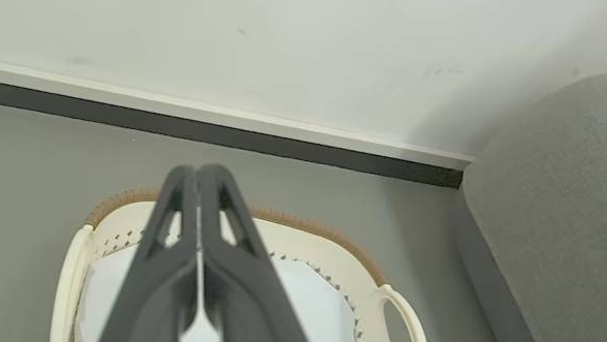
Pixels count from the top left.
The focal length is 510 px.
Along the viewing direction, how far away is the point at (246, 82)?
70.8 cm
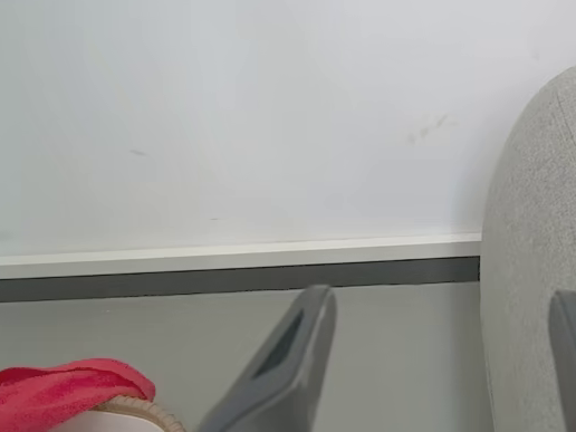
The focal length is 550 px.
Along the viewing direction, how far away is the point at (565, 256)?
23.1 cm
